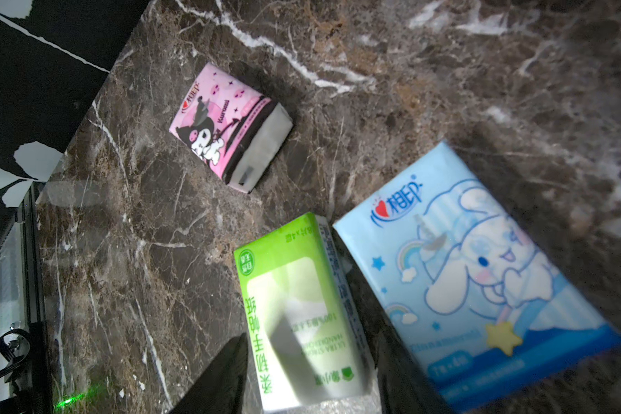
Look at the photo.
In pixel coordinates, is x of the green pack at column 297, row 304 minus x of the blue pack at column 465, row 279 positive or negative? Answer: negative
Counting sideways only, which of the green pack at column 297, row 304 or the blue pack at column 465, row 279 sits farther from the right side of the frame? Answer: the green pack
